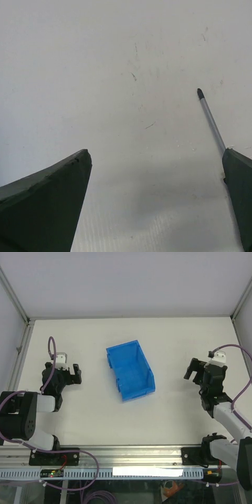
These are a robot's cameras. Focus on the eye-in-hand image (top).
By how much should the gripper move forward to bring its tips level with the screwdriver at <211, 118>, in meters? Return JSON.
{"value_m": 0.086}
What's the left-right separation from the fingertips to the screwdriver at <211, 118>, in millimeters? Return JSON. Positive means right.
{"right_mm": 58}
